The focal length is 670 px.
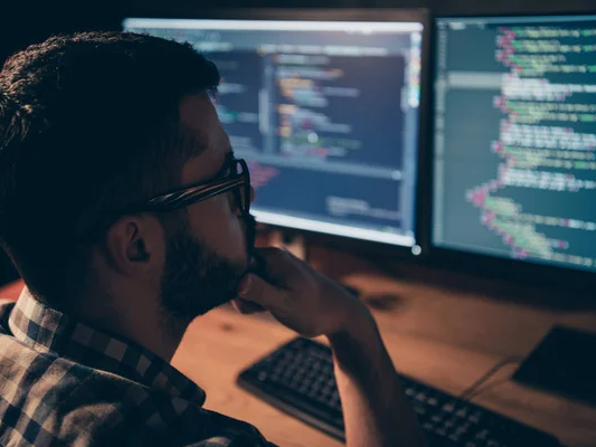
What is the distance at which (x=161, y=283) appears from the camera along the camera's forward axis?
31.0 inches

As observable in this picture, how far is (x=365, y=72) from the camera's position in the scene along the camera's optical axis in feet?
3.83

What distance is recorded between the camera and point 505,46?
41.0 inches

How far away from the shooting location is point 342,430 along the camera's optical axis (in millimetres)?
931

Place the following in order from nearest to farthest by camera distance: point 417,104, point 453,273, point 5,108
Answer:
1. point 5,108
2. point 417,104
3. point 453,273

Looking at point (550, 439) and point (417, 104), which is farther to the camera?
point (417, 104)

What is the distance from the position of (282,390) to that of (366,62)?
573 millimetres

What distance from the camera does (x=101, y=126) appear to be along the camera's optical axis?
673 mm

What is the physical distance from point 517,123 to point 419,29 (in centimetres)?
22

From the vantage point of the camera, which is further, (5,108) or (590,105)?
(590,105)

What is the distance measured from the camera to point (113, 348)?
0.73 metres

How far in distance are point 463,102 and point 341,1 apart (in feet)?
1.67

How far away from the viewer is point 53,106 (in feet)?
2.20

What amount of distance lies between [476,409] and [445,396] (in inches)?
2.0

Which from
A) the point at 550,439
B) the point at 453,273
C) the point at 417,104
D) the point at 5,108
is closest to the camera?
the point at 5,108

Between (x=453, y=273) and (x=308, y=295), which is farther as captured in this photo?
(x=453, y=273)

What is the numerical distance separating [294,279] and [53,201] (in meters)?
0.43

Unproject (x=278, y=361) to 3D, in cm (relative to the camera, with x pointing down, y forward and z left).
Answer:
(23, 109, 3)

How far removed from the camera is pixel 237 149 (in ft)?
4.48

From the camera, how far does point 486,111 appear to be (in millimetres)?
1083

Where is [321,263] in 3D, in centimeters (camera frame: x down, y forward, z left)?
(9, 150, -5)

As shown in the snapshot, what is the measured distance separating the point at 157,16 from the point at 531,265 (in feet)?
2.83

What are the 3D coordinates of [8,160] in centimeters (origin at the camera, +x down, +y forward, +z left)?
(-6, 68, 30)
